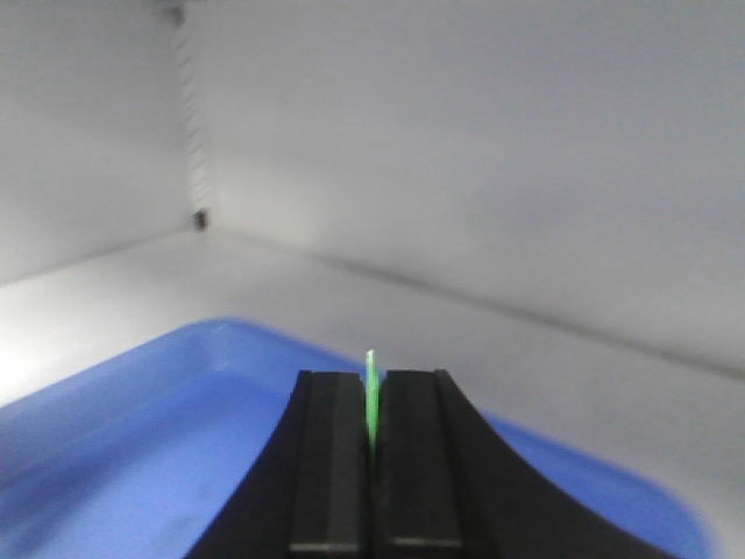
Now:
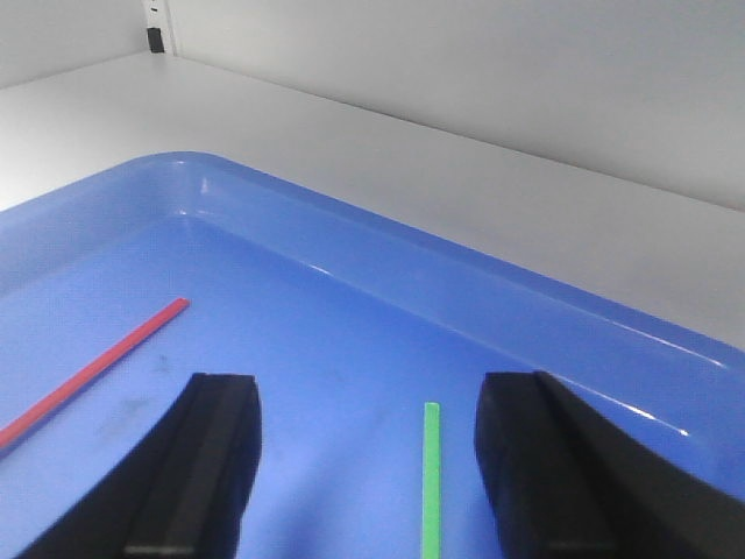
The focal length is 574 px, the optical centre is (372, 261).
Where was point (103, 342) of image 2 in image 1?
[155, 475]
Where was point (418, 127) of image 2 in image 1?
[414, 287]
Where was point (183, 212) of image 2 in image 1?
[219, 366]
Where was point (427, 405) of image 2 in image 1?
hidden
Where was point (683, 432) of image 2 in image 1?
hidden
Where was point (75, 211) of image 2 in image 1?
[138, 369]
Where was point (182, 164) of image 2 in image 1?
[220, 328]
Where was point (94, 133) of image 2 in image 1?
[149, 300]
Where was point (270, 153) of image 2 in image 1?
[290, 313]
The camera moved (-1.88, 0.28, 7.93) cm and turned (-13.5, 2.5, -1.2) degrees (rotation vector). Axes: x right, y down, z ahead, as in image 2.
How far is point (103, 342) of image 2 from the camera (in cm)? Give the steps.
Same point in image 1: (155, 475)
Lens distortion: small
Corrected for the turn = (155, 475) rotated by (13.5, -2.5, 1.2) degrees = (136, 329)
Disparity in x = 136 - 103 = 33 px
Pixels from centre = 136 - 372 = -236 px
Depth = (focal length * move right - pixels from centre * move ahead) / disparity = (574 * (-1.88) - (-236) * 7.93) / 33 = (-1079.12 - (-1871.48)) / 33 = 792.36 / 33 = 24.0 cm
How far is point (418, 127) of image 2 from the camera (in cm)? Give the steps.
Same point in image 1: (414, 287)
Lens distortion: small
Corrected for the turn = (414, 287) rotated by (13.5, -2.5, 1.2) degrees = (390, 151)
Disparity in x = 390 - 418 = -28 px
Pixels from centre = 390 - 372 = 18 px
Depth = (focal length * move right - pixels from centre * move ahead) / disparity = (574 * (-1.88) - 18 * 7.93) / (-28) = (-1079.12 - 142.74) / (-28) = -1221.86 / (-28) = 43.6 cm
